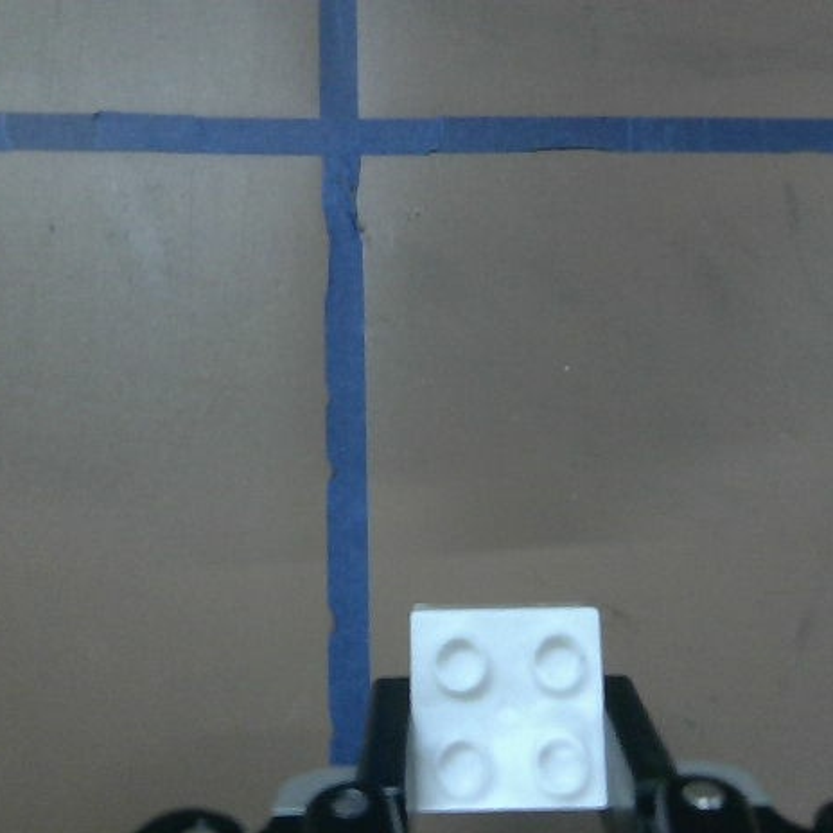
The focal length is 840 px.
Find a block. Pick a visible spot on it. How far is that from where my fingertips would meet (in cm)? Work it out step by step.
Where the fingertips would meet: pixel (501, 731), depth ≈ 16.0 cm
Block: pixel (505, 736), depth ≈ 13.8 cm
Ahead = object depth − fingertip depth = 13.8 − 16.0 = -2.2 cm
Right of the fingertips ≈ -0.1 cm
Down from the fingertips ≈ -0.7 cm
Distance = √(ahead² + right² + down²) = √((-2.2)² + (-0.1)² + (-0.7)²) = 2.3 cm
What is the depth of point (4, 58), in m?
0.214
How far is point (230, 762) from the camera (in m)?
0.196
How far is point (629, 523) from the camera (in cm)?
21.0
